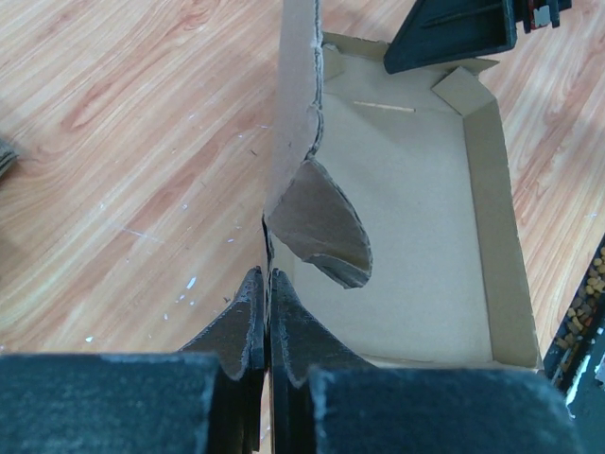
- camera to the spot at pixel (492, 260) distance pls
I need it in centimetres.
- 28.3 centimetres
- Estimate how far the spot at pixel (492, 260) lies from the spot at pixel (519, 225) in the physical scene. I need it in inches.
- 1.8 inches
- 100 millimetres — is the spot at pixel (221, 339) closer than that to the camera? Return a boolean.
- True
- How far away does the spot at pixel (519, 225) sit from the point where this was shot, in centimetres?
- 30.9 centimetres
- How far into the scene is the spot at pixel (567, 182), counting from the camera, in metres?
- 0.328 metres
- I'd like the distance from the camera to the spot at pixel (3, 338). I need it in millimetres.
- 232 millimetres
